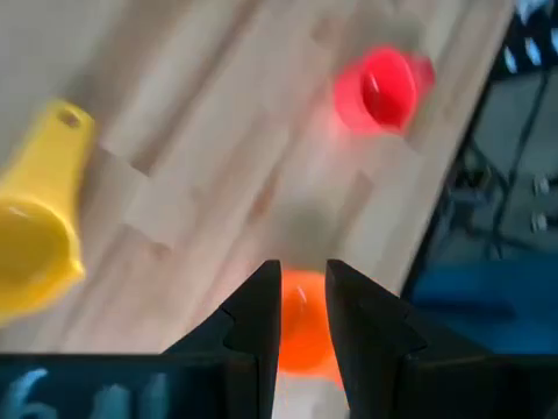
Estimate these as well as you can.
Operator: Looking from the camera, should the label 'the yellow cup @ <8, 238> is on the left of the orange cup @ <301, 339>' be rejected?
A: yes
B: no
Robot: B
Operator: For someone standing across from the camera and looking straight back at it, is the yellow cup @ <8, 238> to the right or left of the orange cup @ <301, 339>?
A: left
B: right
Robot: B
